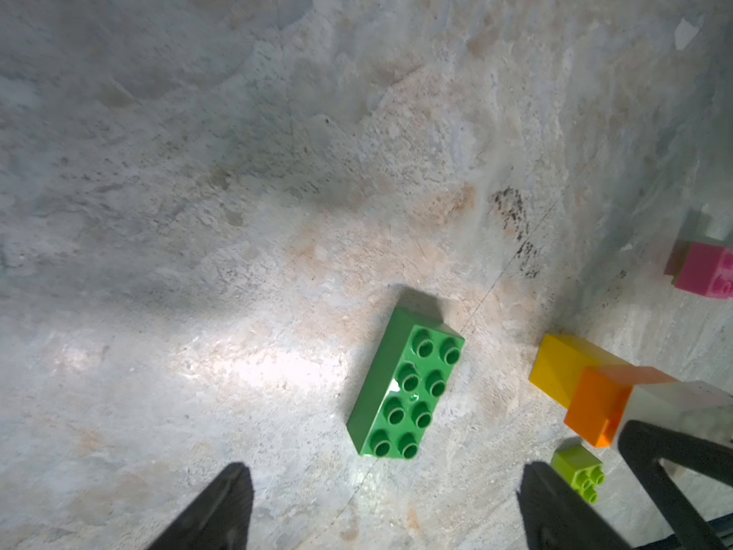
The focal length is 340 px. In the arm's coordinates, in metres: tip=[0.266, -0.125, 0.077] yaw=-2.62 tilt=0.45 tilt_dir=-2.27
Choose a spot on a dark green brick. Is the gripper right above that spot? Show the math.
Dark green brick: at (420, 346)
Going straight down, the gripper lands at: (322, 351)
Gap right in the image ≈ 0.042 m
Gap up in the image ≈ 0.001 m
Image right, in the arm's axes = (cos(yaw), sin(yaw)) = (cos(-2.62), sin(-2.62)) = (-0.867, -0.498)
Image up, in the arm's axes = (-sin(yaw), cos(yaw)) = (0.498, -0.867)
Move = gap right × image right + gap up × image up = 0.042 × (-0.867, -0.498) + 0.001 × (0.498, -0.867) = (-0.036, -0.022) m
New position = tip + move = (0.266, -0.125) + (-0.036, -0.022) = (0.230, -0.147) m
Length of the move = √((-0.036)² + (-0.022)²) = 0.042 m
Lined up (within 0.02 m)? 0.042 ≥ 0.02, so no
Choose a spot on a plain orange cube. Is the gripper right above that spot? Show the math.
Plain orange cube: at (598, 404)
Going straight down, the gripper lands at: (322, 351)
Gap right in the image ≈ 0.131 m
Gap up in the image ≈ -0.036 m
Image right, in the arm's axes = (cos(yaw), sin(yaw)) = (cos(-2.62), sin(-2.62)) = (-0.867, -0.498)
Image up, in the arm's axes = (-sin(yaw), cos(yaw)) = (0.498, -0.867)
Move = gap right × image right + gap up × image up = 0.131 × (-0.867, -0.498) + (-0.036) × (0.498, -0.867) = (-0.132, -0.034) m
New position = tip + move = (0.266, -0.125) + (-0.132, -0.034) = (0.134, -0.159) m
Length of the move = √((-0.132)² + (-0.034)²) = 0.136 m
Lined up (within 0.02 m)? 0.136 ≥ 0.02, so no
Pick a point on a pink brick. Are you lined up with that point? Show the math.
Pink brick: at (714, 265)
Going straight down, the gripper lands at: (322, 351)
Gap right in the image ≈ 0.256 m
Gap up in the image ≈ 0.014 m
Image right, in the arm's axes = (cos(yaw), sin(yaw)) = (cos(-2.62), sin(-2.62)) = (-0.867, -0.498)
Image up, in the arm's axes = (-sin(yaw), cos(yaw)) = (0.498, -0.867)
Move = gap right × image right + gap up × image up = 0.256 × (-0.867, -0.498) + 0.014 × (0.498, -0.867) = (-0.215, -0.140) m
New position = tip + move = (0.266, -0.125) + (-0.215, -0.140) = (0.051, -0.265) m
Length of the move = √((-0.215)² + (-0.140)²) = 0.257 m
Lined up (within 0.02 m)? 0.257 ≥ 0.02, so no
